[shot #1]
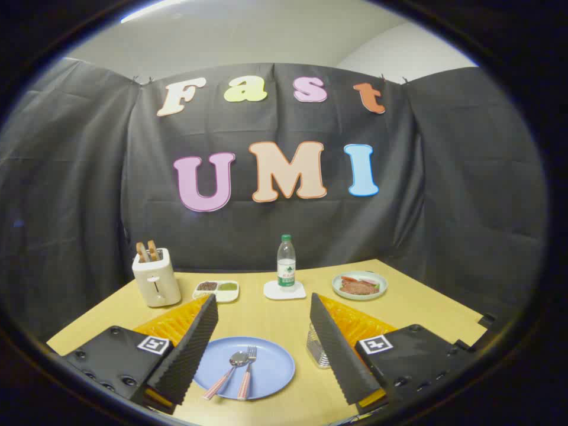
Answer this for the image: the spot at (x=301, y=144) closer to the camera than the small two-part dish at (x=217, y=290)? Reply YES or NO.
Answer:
NO
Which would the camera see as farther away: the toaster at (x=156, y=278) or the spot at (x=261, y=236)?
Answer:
spot at (x=261, y=236)
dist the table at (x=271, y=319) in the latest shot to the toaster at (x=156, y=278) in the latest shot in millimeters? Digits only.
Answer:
361
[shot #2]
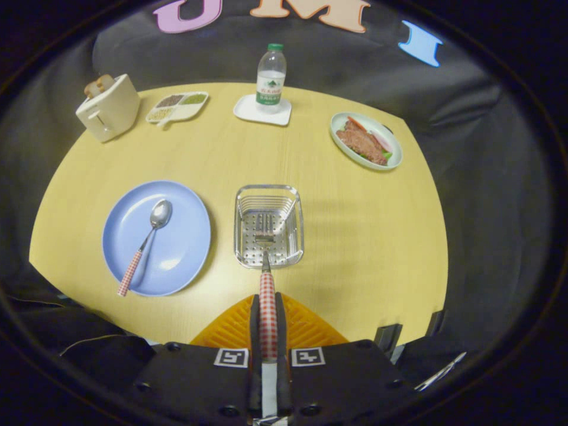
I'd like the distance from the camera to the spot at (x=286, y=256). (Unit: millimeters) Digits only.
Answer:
288
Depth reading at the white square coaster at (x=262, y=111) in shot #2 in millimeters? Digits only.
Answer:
412
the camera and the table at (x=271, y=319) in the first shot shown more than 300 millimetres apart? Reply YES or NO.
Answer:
YES
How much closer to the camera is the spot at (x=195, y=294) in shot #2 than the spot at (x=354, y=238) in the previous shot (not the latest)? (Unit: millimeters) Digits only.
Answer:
646
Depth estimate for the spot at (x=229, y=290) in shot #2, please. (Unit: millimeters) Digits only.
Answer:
265
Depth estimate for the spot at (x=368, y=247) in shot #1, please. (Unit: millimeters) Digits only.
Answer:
903
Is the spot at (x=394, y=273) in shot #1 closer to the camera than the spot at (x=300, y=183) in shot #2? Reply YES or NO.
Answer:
NO
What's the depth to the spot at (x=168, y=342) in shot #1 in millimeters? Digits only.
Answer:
55
